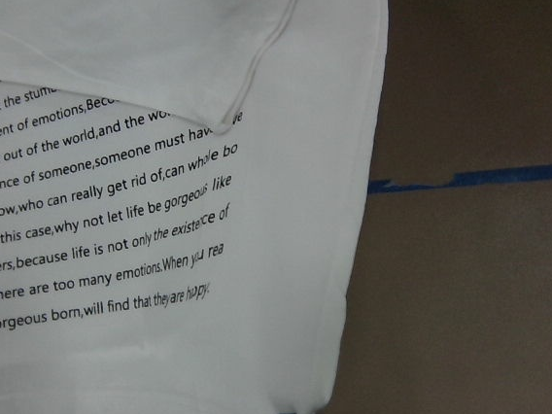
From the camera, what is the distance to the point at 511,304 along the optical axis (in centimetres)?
29.5

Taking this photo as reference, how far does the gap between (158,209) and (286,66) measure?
0.115 meters

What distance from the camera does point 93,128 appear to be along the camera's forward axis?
0.939 ft

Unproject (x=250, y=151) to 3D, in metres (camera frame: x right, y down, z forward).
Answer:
(-0.015, -0.032, 0.257)

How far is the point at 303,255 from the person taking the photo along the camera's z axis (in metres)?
0.235

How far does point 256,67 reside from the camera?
0.262 m

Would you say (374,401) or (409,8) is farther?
(374,401)

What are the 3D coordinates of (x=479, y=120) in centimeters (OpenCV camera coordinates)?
(13.1, -5.6, 29.2)

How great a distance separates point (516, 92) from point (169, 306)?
0.815 feet

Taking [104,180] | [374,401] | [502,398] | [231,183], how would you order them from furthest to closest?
[374,401] > [502,398] > [104,180] > [231,183]

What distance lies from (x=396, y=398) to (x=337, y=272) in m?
0.159

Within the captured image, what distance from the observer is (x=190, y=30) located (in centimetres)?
28.3

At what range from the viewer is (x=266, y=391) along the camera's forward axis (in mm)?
222

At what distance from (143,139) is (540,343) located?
0.288 m

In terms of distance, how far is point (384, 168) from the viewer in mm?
320

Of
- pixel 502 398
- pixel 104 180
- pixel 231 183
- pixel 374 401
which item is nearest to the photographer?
pixel 231 183

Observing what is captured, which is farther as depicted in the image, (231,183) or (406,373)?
(406,373)

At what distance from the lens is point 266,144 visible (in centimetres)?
25.3

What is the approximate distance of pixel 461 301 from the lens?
30.3cm

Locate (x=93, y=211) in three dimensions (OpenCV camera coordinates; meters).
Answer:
(-0.115, 0.003, 0.280)

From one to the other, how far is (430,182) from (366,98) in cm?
9.8

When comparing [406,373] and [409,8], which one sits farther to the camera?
[406,373]

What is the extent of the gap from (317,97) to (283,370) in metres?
0.146
